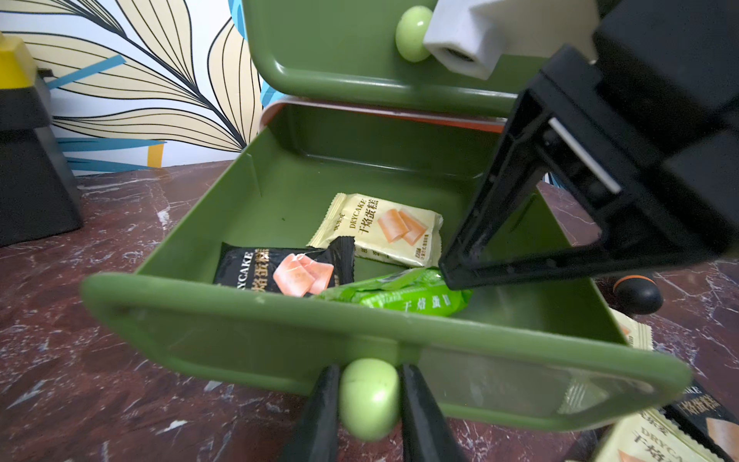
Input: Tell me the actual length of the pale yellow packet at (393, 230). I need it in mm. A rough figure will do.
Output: 83 millimeters
